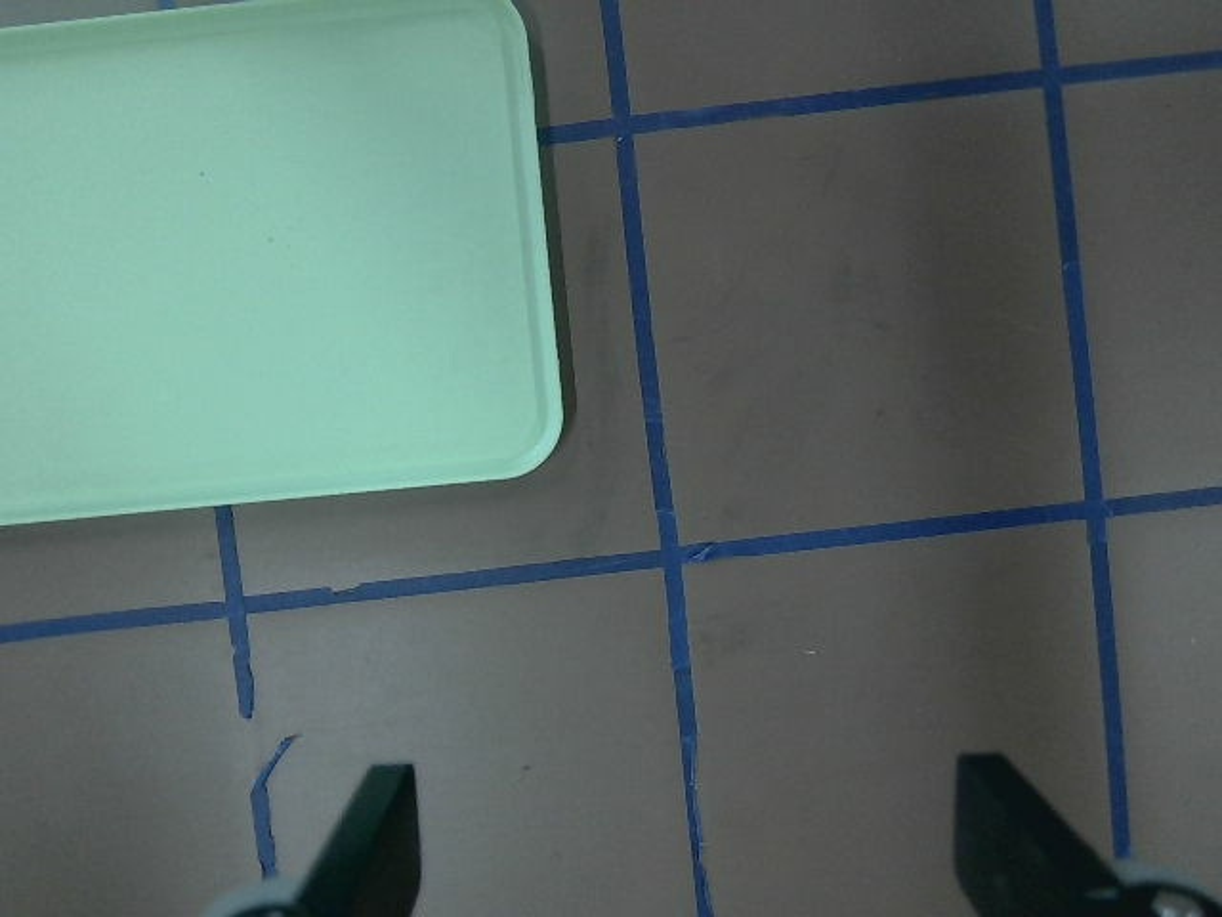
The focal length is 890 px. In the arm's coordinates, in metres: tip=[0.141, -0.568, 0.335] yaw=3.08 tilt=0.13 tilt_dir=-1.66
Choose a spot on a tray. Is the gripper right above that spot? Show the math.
Tray: pixel (273, 243)
Spot straight below the gripper: (641, 582)
Offset right in the image ≈ -0.198 m
Offset up in the image ≈ 0.192 m
Image right, in the arm's axes = (cos(yaw), sin(yaw)) = (cos(3.08), sin(3.08)) = (-0.998, 0.062)
Image up, in the arm's axes = (-sin(yaw), cos(yaw)) = (-0.062, -0.998)
Move = offset right × image right + offset up × image up = -0.198 × (-0.998, 0.062) + 0.192 × (-0.062, -0.998) = (0.186, -0.204) m
New position = tip + move = (0.141, -0.568) + (0.186, -0.204) = (0.327, -0.772) m
Distance to move = √(0.186² + (-0.204)²) = 0.276 m
Lined up (within 0.02 m)? 0.276 ≥ 0.02, so no
